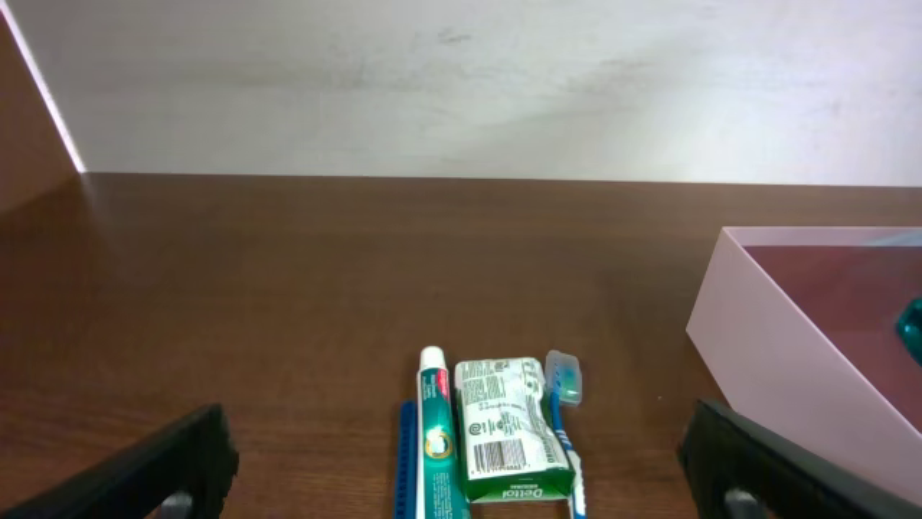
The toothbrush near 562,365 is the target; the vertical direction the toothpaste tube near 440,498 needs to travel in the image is up.
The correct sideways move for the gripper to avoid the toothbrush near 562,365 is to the left.
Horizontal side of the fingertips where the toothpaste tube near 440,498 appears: left
